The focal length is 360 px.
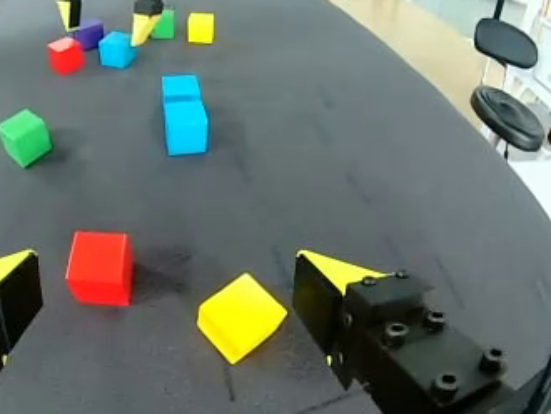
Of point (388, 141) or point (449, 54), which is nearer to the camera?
point (388, 141)

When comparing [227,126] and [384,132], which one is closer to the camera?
[227,126]

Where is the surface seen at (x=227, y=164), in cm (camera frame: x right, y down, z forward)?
(-3.6, -3.3, 26.7)

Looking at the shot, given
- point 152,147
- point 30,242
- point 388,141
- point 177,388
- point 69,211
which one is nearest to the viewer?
point 177,388

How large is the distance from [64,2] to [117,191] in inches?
9.65

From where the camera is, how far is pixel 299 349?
0.186m

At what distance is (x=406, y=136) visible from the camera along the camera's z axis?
33.3 cm

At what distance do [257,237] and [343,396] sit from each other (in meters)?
0.115

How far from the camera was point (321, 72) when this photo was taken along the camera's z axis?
389 millimetres

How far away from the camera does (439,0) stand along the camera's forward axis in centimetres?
337.7

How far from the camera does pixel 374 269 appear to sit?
0.749 ft

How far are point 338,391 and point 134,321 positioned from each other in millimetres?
117

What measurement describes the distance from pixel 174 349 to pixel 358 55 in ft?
1.364

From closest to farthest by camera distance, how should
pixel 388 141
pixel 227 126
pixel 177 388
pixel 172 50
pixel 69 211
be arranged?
1. pixel 177 388
2. pixel 69 211
3. pixel 227 126
4. pixel 388 141
5. pixel 172 50

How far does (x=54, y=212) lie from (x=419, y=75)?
1.497 ft

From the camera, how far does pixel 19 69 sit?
303 millimetres

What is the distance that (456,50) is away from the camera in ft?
8.974

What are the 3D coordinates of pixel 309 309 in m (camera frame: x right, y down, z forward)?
(0.012, 0.033, 0.110)

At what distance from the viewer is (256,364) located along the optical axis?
0.576 ft

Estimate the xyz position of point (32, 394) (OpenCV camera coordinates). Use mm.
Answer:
(-111, 106, 132)

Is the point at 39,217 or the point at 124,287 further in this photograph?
the point at 39,217

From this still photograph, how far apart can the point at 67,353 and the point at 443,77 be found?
2.712m

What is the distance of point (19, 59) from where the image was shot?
31.6cm
